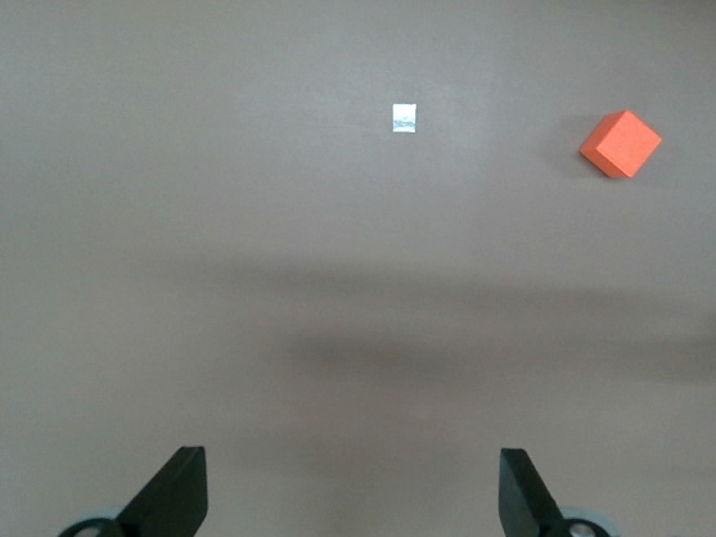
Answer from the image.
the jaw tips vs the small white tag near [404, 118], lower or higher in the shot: Lower.
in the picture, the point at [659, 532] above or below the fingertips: Below.
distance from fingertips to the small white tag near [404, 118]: 44 cm.
